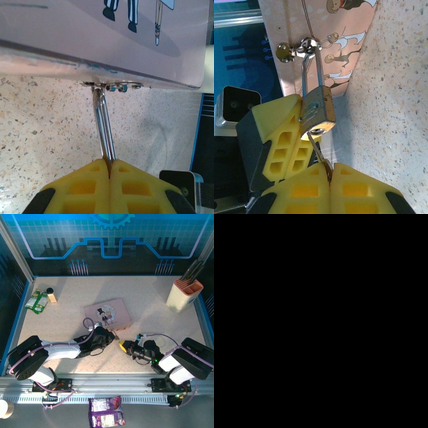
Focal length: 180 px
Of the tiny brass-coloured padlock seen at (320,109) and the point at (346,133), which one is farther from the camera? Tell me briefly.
That's the point at (346,133).
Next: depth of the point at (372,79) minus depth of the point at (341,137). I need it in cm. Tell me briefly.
-16.5cm, approximately.
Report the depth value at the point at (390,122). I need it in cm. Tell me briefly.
That's 15.0cm.
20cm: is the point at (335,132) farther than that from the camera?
yes
